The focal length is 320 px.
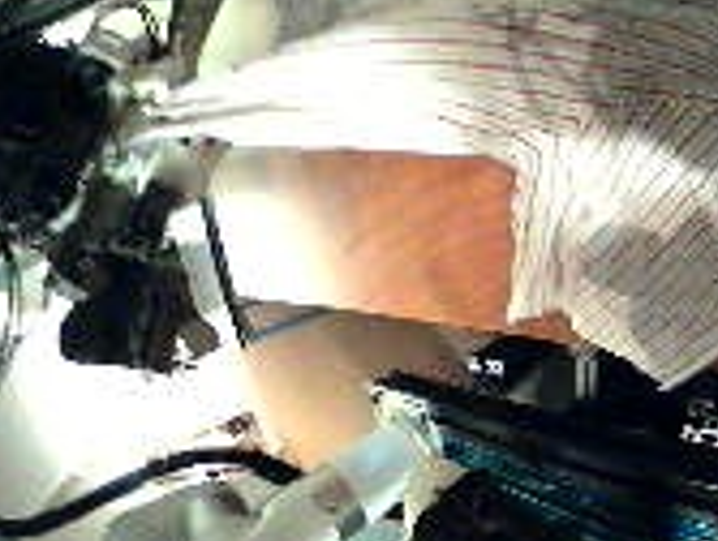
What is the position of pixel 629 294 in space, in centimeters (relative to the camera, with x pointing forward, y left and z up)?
(10.7, -11.3, -0.4)

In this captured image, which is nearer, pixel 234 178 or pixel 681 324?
pixel 681 324

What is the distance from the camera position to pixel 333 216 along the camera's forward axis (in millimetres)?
341

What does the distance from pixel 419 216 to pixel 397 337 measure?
4.451 ft

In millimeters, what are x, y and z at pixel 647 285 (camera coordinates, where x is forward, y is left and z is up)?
(101, -117, 1)

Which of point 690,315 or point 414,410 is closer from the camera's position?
point 690,315

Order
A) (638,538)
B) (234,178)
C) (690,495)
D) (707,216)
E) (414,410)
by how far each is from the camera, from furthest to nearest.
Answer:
1. (234,178)
2. (414,410)
3. (638,538)
4. (690,495)
5. (707,216)

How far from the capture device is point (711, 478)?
0.346 feet

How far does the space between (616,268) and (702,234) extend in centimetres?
3.8

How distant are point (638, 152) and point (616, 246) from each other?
0.133 feet

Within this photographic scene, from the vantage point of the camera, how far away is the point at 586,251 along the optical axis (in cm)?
12.1

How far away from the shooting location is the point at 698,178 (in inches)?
2.97

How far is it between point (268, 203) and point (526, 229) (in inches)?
16.49

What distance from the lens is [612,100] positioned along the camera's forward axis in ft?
0.30

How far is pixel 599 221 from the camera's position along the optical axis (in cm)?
11.1

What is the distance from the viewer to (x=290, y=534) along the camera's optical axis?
277mm

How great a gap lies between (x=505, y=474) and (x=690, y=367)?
27.2 cm

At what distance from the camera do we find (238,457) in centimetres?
38.1

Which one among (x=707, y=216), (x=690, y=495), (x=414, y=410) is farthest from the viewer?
(x=414, y=410)

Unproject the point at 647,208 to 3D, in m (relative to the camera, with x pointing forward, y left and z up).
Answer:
(0.094, -0.105, 0.032)

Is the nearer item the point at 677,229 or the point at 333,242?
the point at 677,229

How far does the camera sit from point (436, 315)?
0.24m

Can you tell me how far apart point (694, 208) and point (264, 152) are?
0.48m
